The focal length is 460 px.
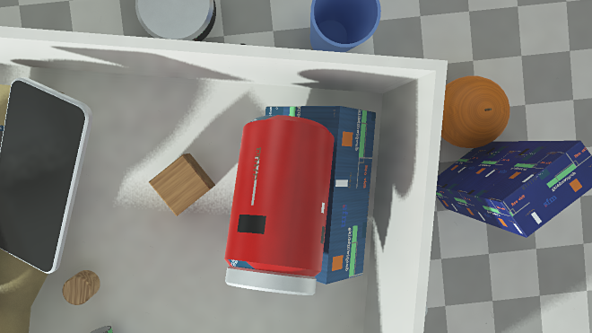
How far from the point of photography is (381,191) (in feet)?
1.69

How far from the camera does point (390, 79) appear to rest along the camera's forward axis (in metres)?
0.43

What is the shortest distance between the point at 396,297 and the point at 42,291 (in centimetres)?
40.3

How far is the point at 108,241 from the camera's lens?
1.731 ft

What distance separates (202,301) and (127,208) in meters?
0.14

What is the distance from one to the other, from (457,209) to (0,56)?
502mm

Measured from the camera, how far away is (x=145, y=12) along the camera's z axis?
1.596 feet

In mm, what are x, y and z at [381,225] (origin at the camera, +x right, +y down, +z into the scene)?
(93, 64, 504)

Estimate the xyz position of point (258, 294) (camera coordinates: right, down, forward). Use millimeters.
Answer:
(-44, 152, 542)

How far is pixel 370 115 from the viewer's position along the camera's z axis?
462 mm

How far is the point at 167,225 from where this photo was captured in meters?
0.53

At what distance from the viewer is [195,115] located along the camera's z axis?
52.7 cm

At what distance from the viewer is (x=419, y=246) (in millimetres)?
383

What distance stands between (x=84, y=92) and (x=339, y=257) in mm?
341
